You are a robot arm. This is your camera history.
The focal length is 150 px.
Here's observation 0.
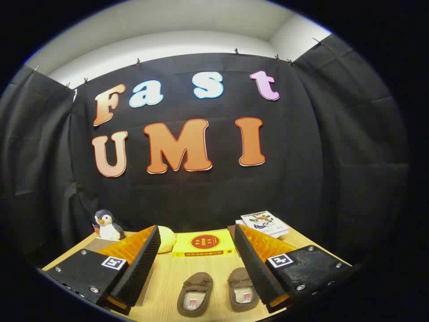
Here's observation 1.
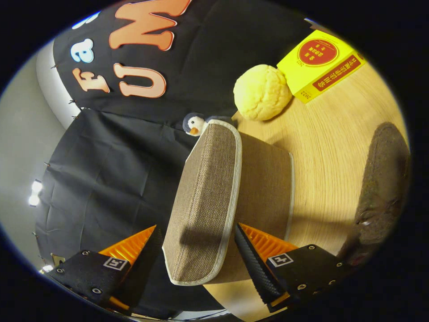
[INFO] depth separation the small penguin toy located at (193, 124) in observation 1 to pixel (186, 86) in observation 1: 0.115 m
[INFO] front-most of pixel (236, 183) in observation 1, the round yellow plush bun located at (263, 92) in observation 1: Pixel (236, 183) in observation 1
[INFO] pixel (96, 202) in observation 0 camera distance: 0.736 m
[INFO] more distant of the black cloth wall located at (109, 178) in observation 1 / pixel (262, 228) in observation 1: The black cloth wall located at (109, 178) in observation 1
